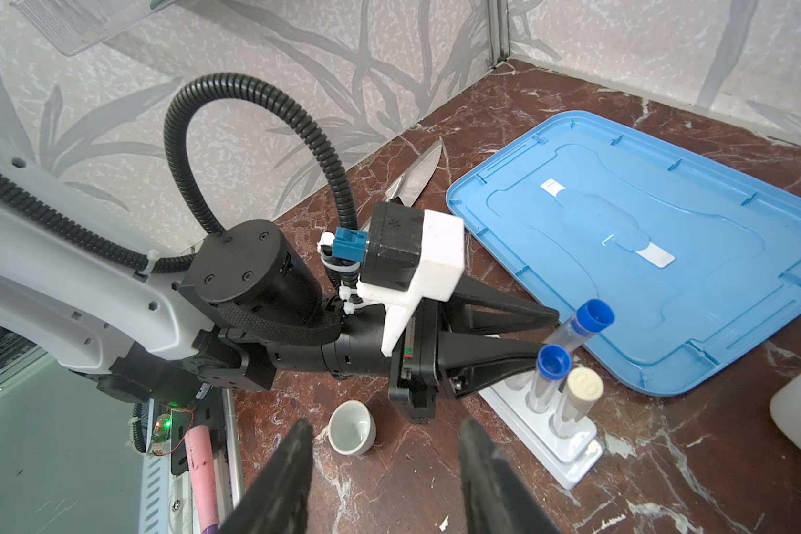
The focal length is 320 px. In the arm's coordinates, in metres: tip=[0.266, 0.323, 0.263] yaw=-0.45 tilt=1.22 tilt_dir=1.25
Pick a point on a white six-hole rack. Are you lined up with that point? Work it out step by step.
White six-hole rack: pixel (566, 461)
Going straight down, the gripper lands at: (483, 513)
Offset right in the image: about 0.071 m
Offset up in the image: about 0.022 m
Image right, in the arm's axes = (cos(yaw), sin(yaw)) = (cos(-0.45), sin(-0.45)) = (0.900, -0.435)
Image up, in the arm's axes = (-sin(yaw), cos(yaw)) = (0.435, 0.900)
Move = offset right * image right + offset up * image up = 0.071 * (0.900, -0.435) + 0.022 * (0.435, 0.900) = (0.073, -0.011) m
Target = tip + move = (0.266, 0.323) + (0.073, -0.011) = (0.339, 0.312) m
Distance to move = sqrt(0.073^2 + (-0.011)^2) = 0.074 m
Lined up (within 0.02 m)? 0.074 >= 0.02, so no
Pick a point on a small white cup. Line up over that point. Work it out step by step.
Small white cup: pixel (352, 427)
Going straight down, the gripper lands at: (483, 513)
Offset right in the image: about -0.114 m
Offset up in the image: about 0.068 m
Image right, in the arm's axes = (cos(yaw), sin(yaw)) = (cos(-0.45), sin(-0.45)) = (0.900, -0.435)
Image up, in the arm's axes = (-sin(yaw), cos(yaw)) = (0.435, 0.900)
Move = offset right * image right + offset up * image up = -0.114 * (0.900, -0.435) + 0.068 * (0.435, 0.900) = (-0.073, 0.111) m
Target = tip + move = (0.266, 0.323) + (-0.073, 0.111) = (0.193, 0.434) m
Distance to move = sqrt((-0.073)^2 + 0.111^2) = 0.133 m
Lined up already (within 0.02 m)? 0.133 >= 0.02, so no
